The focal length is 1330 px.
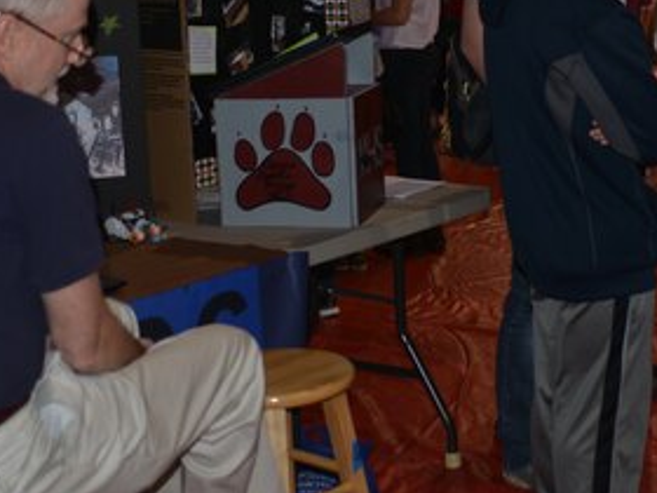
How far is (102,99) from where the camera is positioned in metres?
2.83

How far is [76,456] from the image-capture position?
1808mm

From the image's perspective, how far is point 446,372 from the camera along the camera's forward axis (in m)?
3.91

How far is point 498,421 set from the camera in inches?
124

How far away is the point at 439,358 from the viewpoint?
4.05m

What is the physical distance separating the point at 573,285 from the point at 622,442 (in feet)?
1.02

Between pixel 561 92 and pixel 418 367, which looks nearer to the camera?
pixel 561 92

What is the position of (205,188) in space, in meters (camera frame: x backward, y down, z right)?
(-3.17, -0.13, -0.28)

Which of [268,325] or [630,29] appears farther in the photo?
[268,325]

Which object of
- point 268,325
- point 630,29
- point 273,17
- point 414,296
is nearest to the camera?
point 630,29

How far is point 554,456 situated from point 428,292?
8.08ft

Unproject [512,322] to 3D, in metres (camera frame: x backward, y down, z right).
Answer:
(-2.95, 0.17, 0.41)

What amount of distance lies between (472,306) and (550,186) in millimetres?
2408

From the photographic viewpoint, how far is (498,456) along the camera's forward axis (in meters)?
3.25

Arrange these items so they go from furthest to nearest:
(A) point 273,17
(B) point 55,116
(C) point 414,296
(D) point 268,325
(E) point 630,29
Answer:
(C) point 414,296 → (A) point 273,17 → (D) point 268,325 → (E) point 630,29 → (B) point 55,116

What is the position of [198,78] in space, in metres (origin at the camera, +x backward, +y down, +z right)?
(-3.13, -0.38, -0.29)

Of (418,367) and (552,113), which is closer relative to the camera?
(552,113)

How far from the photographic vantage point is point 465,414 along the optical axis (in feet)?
11.7

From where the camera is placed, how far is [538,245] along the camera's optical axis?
2.23 metres

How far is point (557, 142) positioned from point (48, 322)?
0.85m

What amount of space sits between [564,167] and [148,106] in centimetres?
108

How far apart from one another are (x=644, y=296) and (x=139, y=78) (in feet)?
3.87

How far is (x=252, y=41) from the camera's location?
10.2 feet
